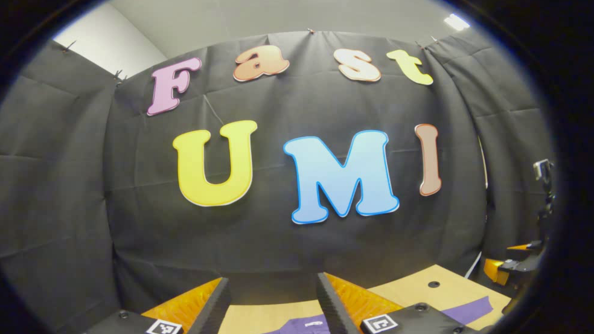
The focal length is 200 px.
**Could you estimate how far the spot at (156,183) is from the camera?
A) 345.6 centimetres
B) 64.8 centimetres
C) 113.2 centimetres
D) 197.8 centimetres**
B

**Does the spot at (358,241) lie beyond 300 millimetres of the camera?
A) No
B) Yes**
B

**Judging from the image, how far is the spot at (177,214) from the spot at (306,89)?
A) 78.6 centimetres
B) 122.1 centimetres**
A

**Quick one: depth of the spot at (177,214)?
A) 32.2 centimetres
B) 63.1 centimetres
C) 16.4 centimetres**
B

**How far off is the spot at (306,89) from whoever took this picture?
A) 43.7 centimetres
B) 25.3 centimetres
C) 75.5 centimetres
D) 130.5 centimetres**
C

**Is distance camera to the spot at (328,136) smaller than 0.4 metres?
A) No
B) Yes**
A

